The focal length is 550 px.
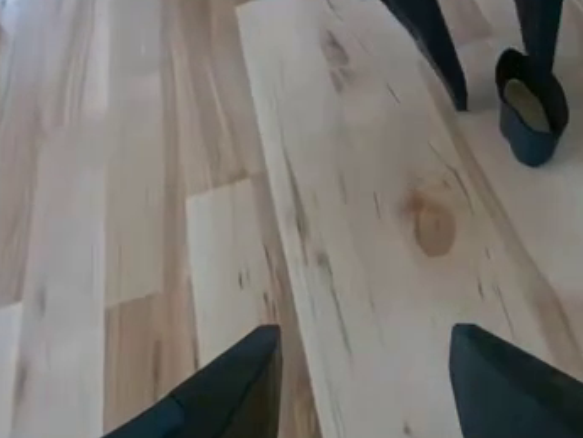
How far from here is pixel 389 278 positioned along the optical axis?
223mm

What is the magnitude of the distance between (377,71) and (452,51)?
2.18 inches

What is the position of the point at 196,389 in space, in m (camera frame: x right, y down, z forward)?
(-0.013, 0.024, 0.075)

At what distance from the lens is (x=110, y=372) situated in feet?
0.768

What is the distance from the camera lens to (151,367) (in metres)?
0.230

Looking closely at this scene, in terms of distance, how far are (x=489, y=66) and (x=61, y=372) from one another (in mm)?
247

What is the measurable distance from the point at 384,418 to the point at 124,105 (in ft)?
0.788

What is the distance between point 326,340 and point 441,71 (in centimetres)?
13.1

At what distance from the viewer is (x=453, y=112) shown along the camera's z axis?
263mm

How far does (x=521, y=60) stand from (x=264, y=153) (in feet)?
0.420

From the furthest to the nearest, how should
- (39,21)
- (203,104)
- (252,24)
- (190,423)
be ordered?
(39,21) > (252,24) > (203,104) > (190,423)

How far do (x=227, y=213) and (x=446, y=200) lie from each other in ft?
0.337

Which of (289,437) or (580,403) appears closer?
(580,403)

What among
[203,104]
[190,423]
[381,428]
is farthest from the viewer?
[203,104]

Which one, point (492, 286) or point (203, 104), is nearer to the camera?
point (492, 286)

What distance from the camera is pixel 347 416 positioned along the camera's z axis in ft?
0.641

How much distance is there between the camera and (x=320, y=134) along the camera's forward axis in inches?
10.98

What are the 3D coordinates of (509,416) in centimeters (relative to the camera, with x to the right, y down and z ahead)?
(3.2, 2.9, 7.7)

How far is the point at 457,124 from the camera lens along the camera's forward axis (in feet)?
0.846

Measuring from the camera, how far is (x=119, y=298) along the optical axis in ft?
0.837

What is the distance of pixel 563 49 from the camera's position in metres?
0.265

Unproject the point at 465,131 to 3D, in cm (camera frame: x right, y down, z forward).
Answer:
(8.1, -4.1, 25.4)

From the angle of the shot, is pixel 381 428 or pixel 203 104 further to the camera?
pixel 203 104
